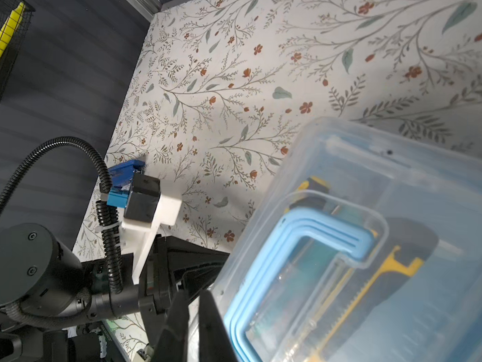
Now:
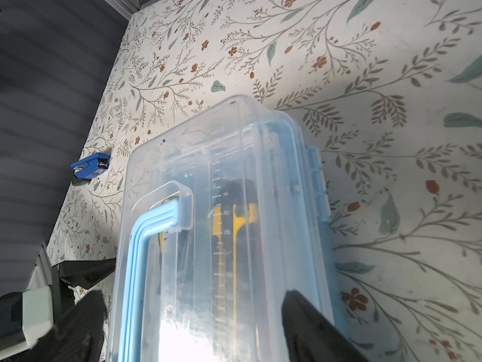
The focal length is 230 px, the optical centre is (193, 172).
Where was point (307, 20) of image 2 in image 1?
[390, 28]
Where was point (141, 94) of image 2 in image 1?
[178, 98]
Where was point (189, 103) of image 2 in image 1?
[245, 109]
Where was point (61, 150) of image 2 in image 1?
[82, 156]
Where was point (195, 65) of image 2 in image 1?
[248, 70]
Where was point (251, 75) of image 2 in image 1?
[325, 83]
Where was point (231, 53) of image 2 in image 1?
[294, 59]
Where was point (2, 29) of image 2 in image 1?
[24, 29]
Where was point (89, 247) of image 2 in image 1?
hidden
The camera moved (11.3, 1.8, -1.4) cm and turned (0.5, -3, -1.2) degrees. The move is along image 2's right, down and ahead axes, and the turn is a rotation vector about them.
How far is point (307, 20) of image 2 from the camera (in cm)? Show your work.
Match in image 1: (390, 28)
Lens distortion: small, but non-square pixels can throw off triangulation
Estimated depth ≈ 27.2 cm
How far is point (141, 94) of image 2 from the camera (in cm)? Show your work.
Match in image 1: (178, 98)
Lens distortion: small, but non-square pixels can throw off triangulation
Estimated depth ≈ 51.4 cm
